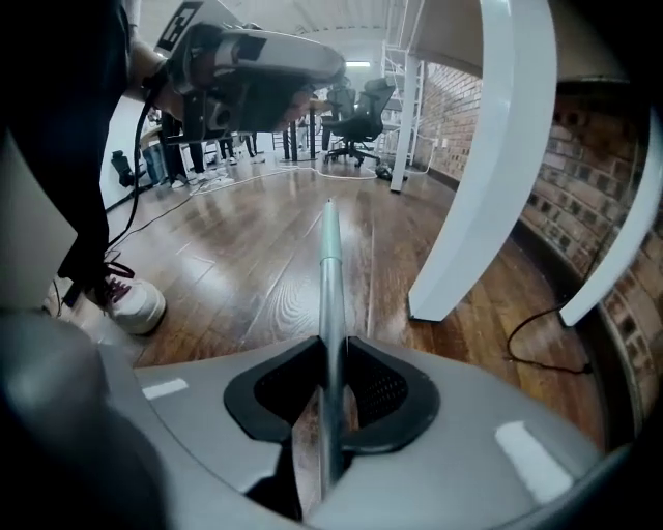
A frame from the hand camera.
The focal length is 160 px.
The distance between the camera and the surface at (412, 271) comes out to 299 mm.
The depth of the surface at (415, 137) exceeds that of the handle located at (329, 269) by 1760 mm.
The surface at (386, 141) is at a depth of 2372 mm.
